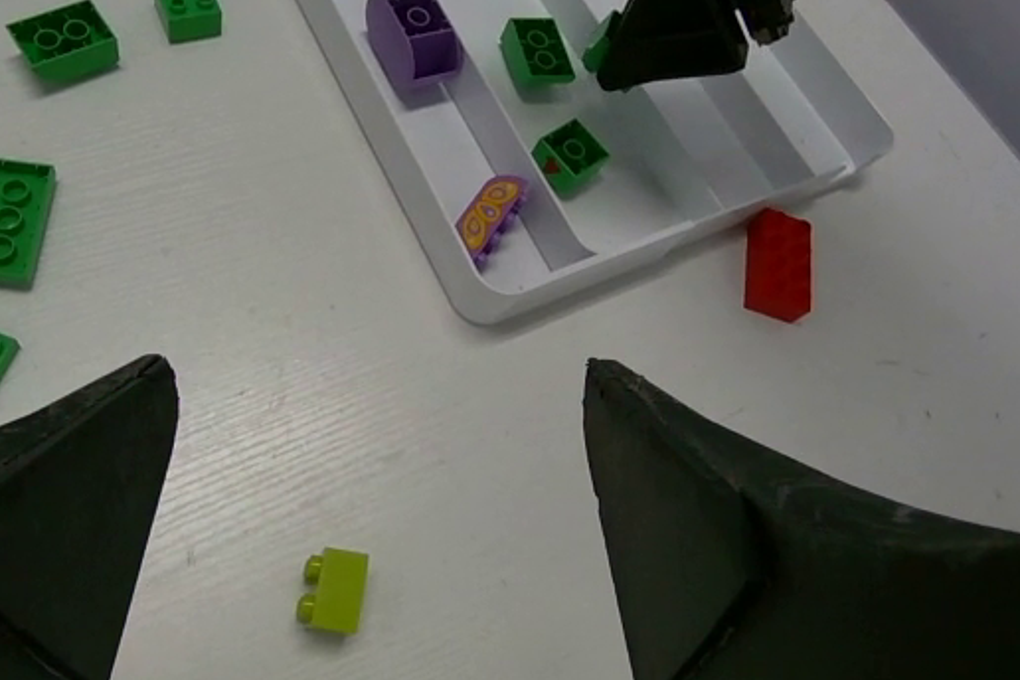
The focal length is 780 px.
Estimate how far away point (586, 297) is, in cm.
44.2
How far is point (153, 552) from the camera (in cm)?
33.8
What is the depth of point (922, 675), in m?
0.056
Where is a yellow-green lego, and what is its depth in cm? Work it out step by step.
Pixel: (333, 572)
Endpoints: (325, 629), (339, 551)
Apparent span = sqrt((339 - 325)^2 + (629 - 551)^2) = 79 px
Physical span ≈ 3.1 cm
Distance = focal length * physical span / apparent span = 780 * 3.1 / 79 = 30.6 cm
